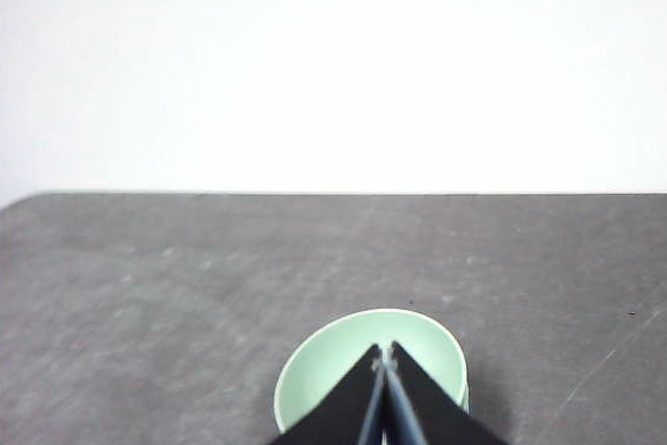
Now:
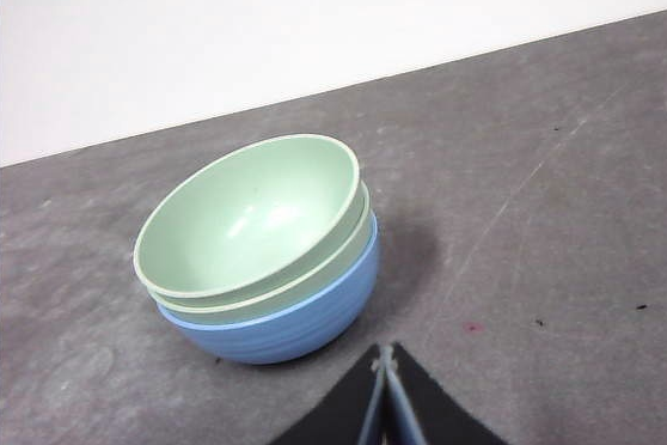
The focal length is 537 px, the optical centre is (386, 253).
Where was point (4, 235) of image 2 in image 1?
[130, 278]
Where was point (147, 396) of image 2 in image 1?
out of view
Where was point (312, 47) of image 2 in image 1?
[420, 156]
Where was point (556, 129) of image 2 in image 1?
[631, 314]
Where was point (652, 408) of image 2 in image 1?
out of view
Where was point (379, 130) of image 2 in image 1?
[468, 260]
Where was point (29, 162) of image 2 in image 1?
[150, 195]
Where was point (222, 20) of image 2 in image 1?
[347, 119]
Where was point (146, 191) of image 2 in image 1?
[256, 267]
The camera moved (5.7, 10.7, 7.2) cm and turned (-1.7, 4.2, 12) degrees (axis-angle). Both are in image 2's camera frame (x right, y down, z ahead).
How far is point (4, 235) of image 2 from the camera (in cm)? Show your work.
Same point in image 1: (130, 278)
Lens distortion: small
Corrected for the turn = (130, 278) rotated by (1.7, -4.2, -12) degrees = (91, 322)
Disparity in x = 91 - 4 = 87 px
Pixels from centre = 91 - 386 = -295 px
Depth = (focal length * move right - pixels from centre * move ahead) / disparity = (537 * 5.7 - (-295) * 7.2) / 87 = (3060.9 - (-2124)) / 87 = 5184.9 / 87 = 59.6 cm
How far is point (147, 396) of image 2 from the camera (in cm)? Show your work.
Same point in image 1: out of view, so can't triangulate
Depth by eye ~ 32.6 cm
